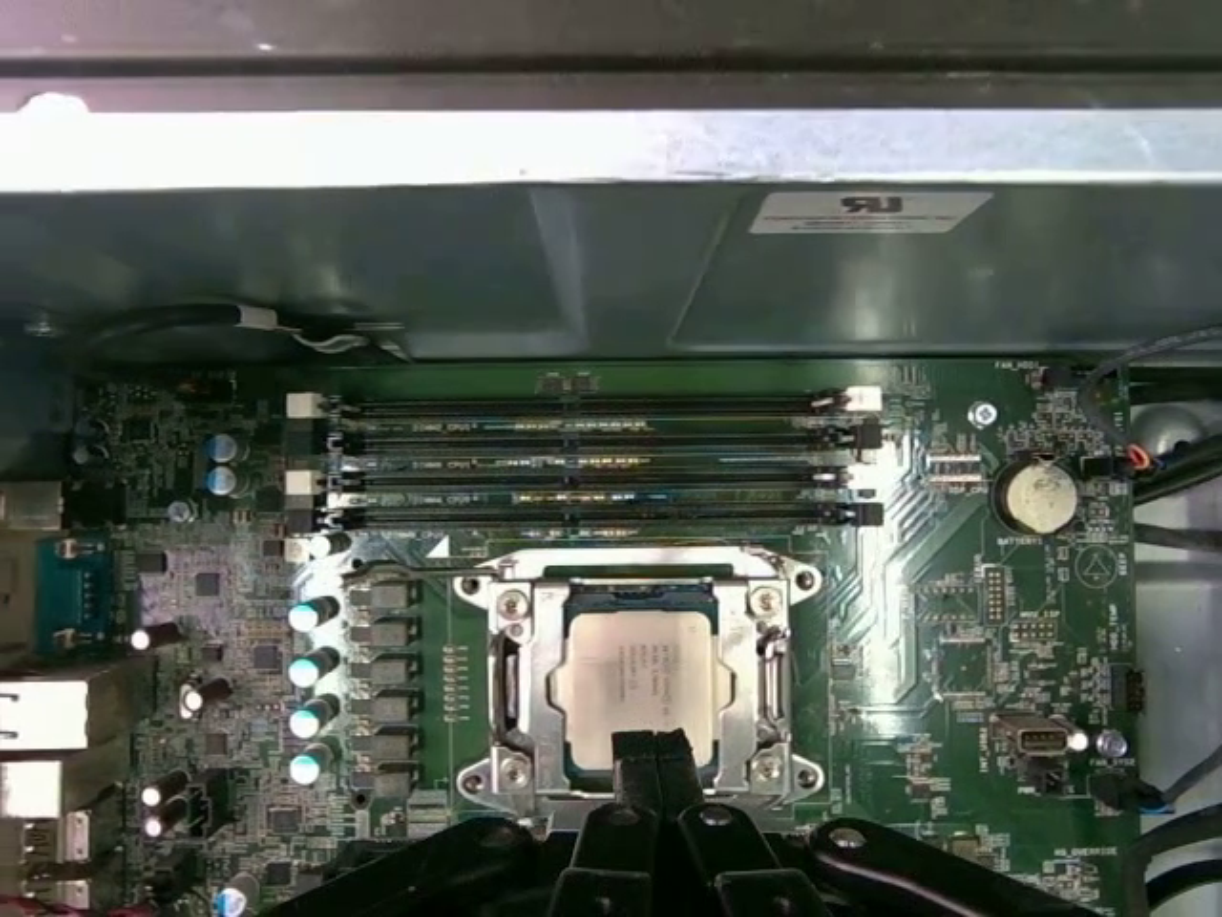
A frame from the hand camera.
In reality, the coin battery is two centimetres wide.
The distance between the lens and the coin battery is twenty-one centimetres.
